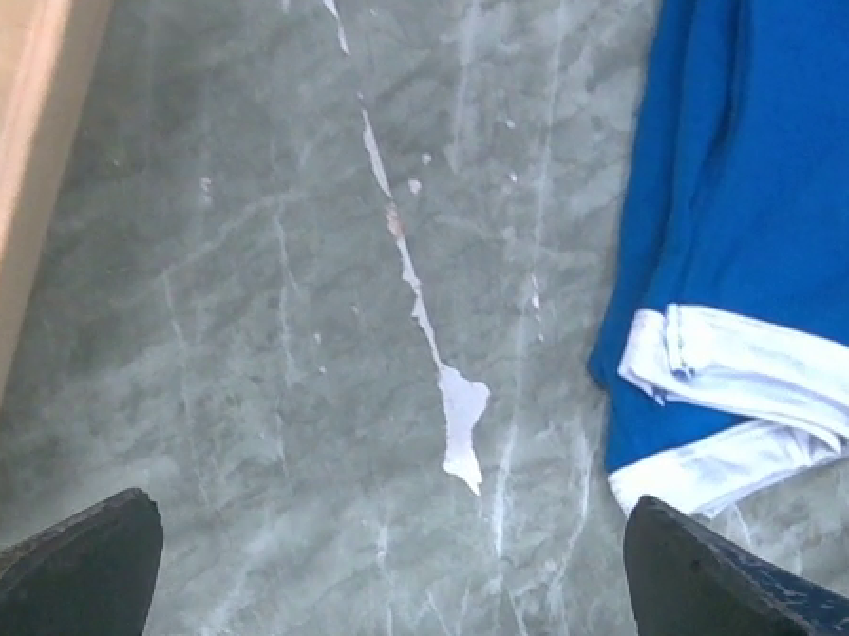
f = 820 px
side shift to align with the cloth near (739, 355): 3.9 in to the right
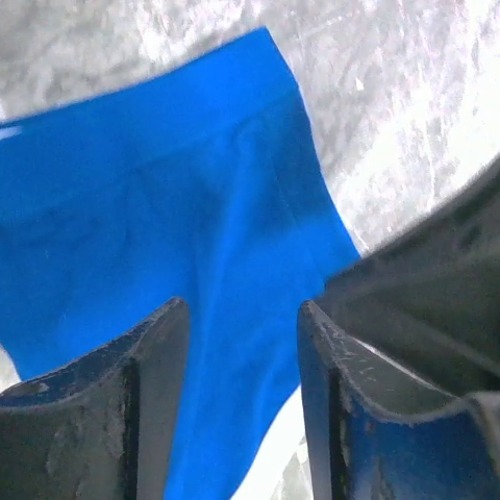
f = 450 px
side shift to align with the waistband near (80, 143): 2.7 in to the left
